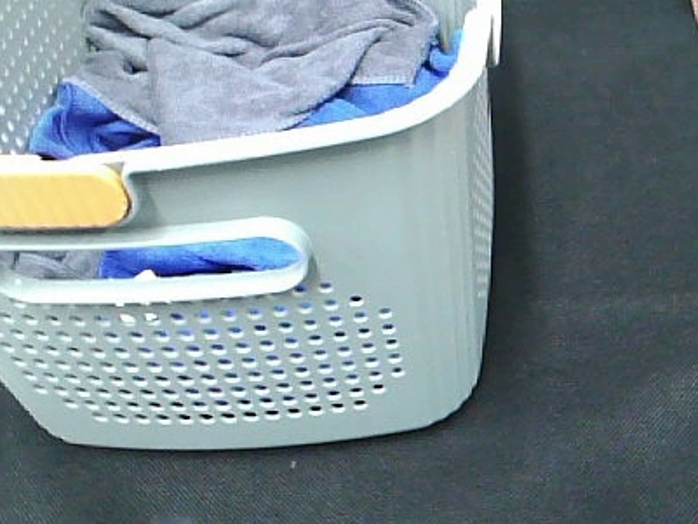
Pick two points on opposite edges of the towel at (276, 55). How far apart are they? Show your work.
Actual span ~ 21.6 cm
Endpoints: (76, 74), (432, 41)
Apparent span = sqrt((432 - 76)**2 + (74 - 41)**2) = 358 px
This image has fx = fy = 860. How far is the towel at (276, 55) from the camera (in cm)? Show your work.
Depth = focal length * actual span / apparent span = 860 * 21.6 / 358 = 51.9 cm
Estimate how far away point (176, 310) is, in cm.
33.3
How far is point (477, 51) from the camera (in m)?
0.303
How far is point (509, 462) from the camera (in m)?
0.413
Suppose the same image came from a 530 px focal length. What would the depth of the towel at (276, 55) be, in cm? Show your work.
Depth = focal length * actual span / apparent span = 530 * 21.6 / 358 = 32.0 cm
